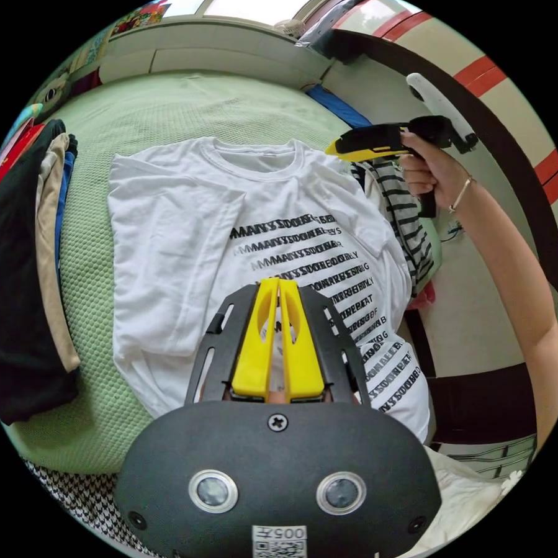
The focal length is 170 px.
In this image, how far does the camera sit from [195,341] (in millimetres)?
134

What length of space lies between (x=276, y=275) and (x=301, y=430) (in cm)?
15.9

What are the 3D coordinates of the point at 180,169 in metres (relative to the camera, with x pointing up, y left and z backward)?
(0.150, 0.133, -0.189)

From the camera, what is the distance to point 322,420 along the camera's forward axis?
0.143ft

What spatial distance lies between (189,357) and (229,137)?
346 mm

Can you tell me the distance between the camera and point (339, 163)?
0.315m

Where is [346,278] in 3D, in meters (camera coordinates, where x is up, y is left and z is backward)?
(0.002, -0.092, -0.230)

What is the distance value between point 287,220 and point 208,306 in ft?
0.496

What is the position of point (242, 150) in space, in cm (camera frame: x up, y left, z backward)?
(21.4, 6.1, -24.2)

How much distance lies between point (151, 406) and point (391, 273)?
1.258 feet

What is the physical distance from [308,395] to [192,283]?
0.455 feet

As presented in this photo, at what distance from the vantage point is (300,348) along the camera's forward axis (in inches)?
2.98

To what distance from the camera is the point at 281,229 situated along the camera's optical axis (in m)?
0.221

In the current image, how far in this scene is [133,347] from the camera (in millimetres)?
109

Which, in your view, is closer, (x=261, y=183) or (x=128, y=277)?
(x=128, y=277)

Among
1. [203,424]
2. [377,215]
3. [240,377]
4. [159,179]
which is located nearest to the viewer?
[203,424]

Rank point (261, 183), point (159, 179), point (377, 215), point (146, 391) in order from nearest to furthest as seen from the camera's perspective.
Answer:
point (146, 391) → point (159, 179) → point (261, 183) → point (377, 215)

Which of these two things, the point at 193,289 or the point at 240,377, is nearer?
the point at 240,377

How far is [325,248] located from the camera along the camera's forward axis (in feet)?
0.774

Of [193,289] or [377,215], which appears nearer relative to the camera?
[193,289]

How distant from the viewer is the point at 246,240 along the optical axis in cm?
19.8

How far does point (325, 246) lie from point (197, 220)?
0.168 m

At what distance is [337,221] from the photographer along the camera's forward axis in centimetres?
26.9
